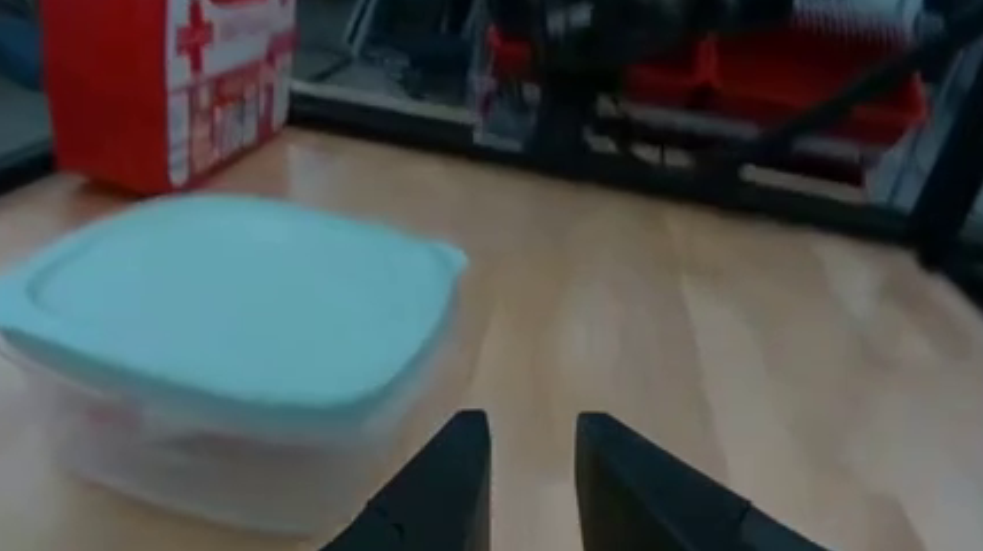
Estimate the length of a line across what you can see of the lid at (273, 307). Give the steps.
Actual size ~ 15.8 cm
Edge pixels: (14, 266), (436, 333)
Size in the image = sqrt((436 - 14)**2 + (333 - 266)**2) = 427 px
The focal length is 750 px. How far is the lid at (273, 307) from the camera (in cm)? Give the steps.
Depth = focal length * actual size / size in the image = 750 * 15.8 / 427 = 27.8 cm
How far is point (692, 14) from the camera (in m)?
0.516
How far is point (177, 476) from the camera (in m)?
0.268
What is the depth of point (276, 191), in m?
0.581
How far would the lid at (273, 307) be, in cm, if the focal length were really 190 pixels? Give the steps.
Depth = focal length * actual size / size in the image = 190 * 15.8 / 427 = 7.0 cm
